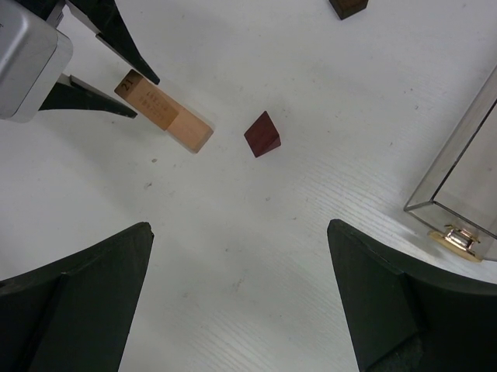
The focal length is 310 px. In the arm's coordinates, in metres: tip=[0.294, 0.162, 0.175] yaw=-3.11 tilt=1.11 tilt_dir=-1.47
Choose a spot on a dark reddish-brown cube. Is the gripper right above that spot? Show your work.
Dark reddish-brown cube: at (261, 136)
Where the gripper would land: (269, 243)
Offset right in the picture ≈ -0.003 m
Offset up in the picture ≈ 0.102 m
Picture right, in the arm's axes = (cos(yaw), sin(yaw)) = (cos(-3.11), sin(-3.11)) = (-1.000, -0.032)
Picture up, in the arm's axes = (-sin(yaw), cos(yaw)) = (0.032, -1.000)
Move = offset right * picture right + offset up * picture up = -0.003 * (-1.000, -0.032) + 0.102 * (0.032, -1.000) = (0.006, -0.102) m
Target = tip + move = (0.294, 0.162) + (0.006, -0.102) = (0.300, 0.060) m
Length of the move = sqrt(0.006^2 + (-0.102)^2) = 0.102 m
Lined up (within 0.02 m)? 0.102 >= 0.02, so no
